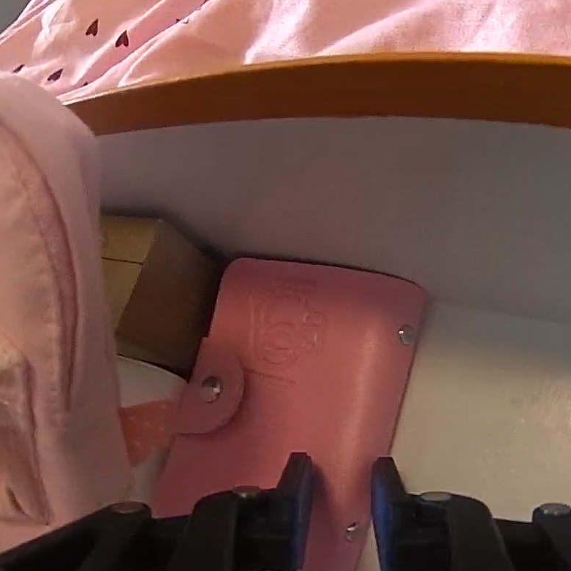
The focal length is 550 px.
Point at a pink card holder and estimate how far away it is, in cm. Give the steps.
Pixel: (324, 360)
Edges: (189, 382), (392, 438)
Size in pixels = sqrt((392 - 189)^2 + (438 - 382)^2) = 211 px
Real size ≈ 7.4 cm
Depth = focal length * real size / size in pixels = 550 * 7.4 / 211 = 19.3 cm
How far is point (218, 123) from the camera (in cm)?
11.6
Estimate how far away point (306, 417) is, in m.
0.18
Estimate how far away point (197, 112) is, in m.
0.11
